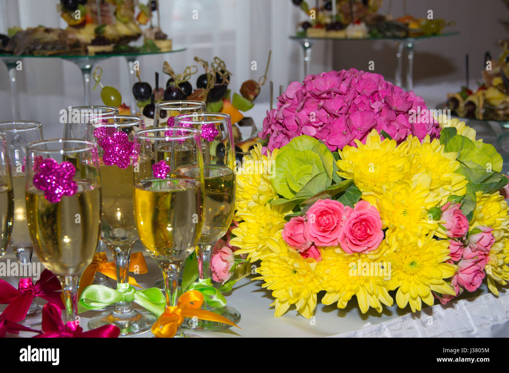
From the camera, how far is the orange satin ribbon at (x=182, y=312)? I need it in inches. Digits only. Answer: 27.4
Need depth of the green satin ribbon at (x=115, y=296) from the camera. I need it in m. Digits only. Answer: 0.724
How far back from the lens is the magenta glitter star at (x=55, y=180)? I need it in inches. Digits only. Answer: 24.1
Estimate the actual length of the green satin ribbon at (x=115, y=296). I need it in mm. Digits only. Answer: 76
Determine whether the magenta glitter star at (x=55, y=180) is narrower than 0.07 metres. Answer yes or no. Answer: yes
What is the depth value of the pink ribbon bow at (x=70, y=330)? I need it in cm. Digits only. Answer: 64.8
